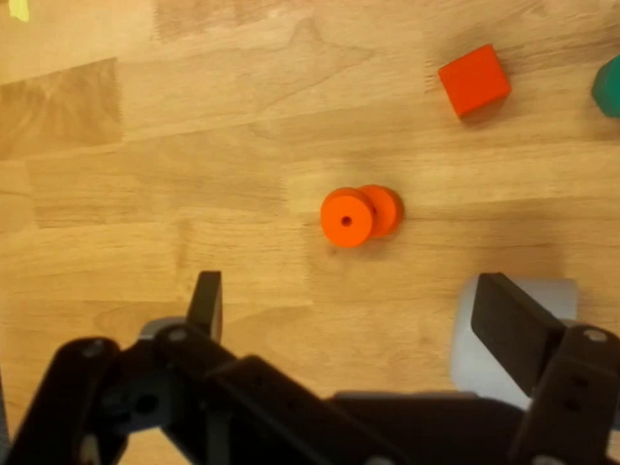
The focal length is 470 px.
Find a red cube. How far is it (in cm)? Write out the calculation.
Position in the image: (474, 81)
Opposite edges: (463, 56), (486, 105)
Apparent size = √((486 - 463)² + (105 - 56)²) = 54 px
Physical size ≈ 3.4 cm
Distance = focal length × physical size / apparent size = 470 × 3.4 / 54 = 29.6 cm
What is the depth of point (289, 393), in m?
0.088
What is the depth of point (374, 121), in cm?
34.8
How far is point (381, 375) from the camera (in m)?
0.370
